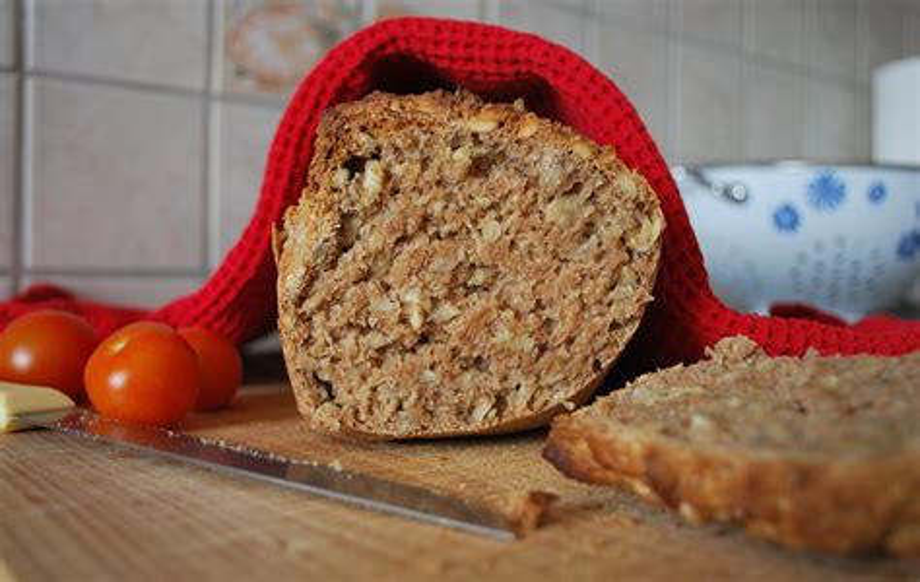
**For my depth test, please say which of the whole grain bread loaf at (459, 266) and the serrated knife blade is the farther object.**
the whole grain bread loaf

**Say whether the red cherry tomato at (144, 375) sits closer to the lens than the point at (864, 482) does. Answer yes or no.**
no

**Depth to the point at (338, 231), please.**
~0.371m

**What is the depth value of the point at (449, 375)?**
~0.376m

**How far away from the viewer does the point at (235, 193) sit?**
~0.587m

